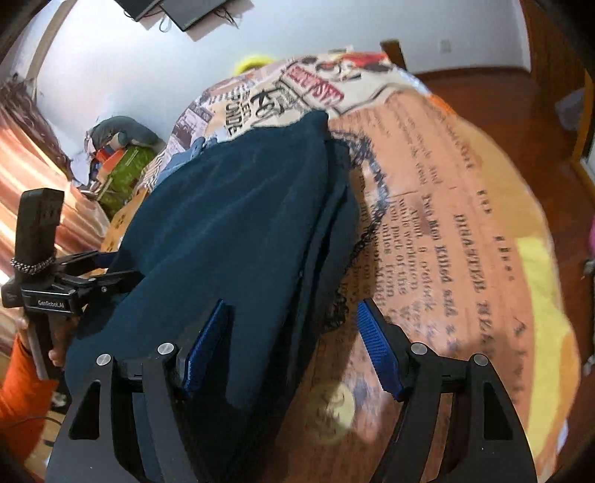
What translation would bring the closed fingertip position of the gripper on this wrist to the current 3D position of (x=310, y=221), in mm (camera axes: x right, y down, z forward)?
(10, -51, 1)

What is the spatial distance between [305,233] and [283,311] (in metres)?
0.044

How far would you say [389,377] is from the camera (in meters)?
0.069

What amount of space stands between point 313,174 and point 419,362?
0.123 m

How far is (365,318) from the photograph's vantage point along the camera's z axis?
10.2 centimetres

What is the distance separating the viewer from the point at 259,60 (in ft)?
3.285

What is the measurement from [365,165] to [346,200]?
0.067m

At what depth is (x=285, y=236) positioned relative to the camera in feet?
0.418

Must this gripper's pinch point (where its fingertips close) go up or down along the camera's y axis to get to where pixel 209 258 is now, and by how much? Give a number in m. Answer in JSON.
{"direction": "up", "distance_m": 0.029}

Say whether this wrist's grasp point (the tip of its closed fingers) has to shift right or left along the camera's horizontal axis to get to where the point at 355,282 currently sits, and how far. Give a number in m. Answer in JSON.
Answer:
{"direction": "right", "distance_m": 0.043}

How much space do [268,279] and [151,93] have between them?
5.573 feet

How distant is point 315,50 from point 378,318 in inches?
56.72

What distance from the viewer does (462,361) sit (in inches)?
2.50

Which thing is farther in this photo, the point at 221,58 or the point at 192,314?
the point at 221,58

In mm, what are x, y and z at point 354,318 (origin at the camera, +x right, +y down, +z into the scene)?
(41, 47, 139)

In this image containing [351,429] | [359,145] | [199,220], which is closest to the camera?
[351,429]

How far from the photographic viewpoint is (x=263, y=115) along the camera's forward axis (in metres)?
0.376

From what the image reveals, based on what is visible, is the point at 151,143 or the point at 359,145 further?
the point at 151,143

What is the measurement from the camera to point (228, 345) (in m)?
0.100

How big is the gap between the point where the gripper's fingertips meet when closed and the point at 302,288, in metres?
0.020

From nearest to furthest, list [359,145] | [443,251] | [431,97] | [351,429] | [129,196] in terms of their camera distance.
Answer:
[351,429] → [443,251] → [359,145] → [431,97] → [129,196]

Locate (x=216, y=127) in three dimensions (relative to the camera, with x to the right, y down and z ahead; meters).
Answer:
(-0.180, -0.289, 0.485)

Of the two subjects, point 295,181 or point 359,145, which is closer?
point 295,181

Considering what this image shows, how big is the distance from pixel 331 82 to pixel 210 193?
293 mm

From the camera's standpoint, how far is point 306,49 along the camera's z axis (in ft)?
3.113

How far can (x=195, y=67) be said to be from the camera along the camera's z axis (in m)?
0.991

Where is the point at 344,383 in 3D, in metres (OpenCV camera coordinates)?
(0.032, 0.082, 0.117)
